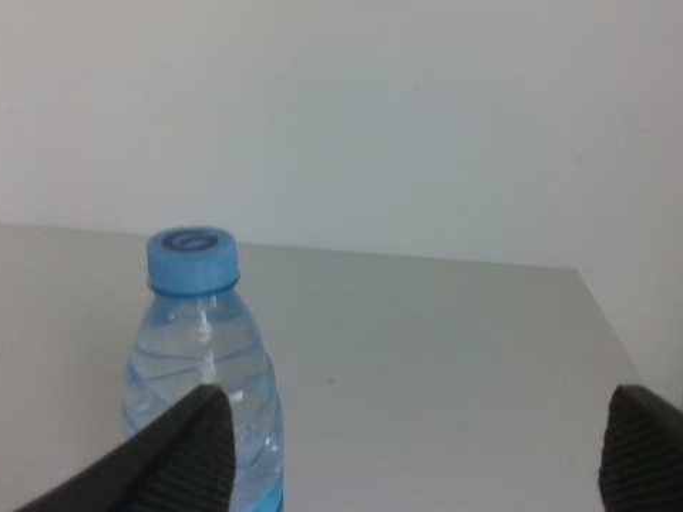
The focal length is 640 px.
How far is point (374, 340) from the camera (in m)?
0.50
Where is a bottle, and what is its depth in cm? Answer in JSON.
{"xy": [197, 347], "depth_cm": 23.3}
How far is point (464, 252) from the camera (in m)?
0.65
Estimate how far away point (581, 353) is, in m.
0.51
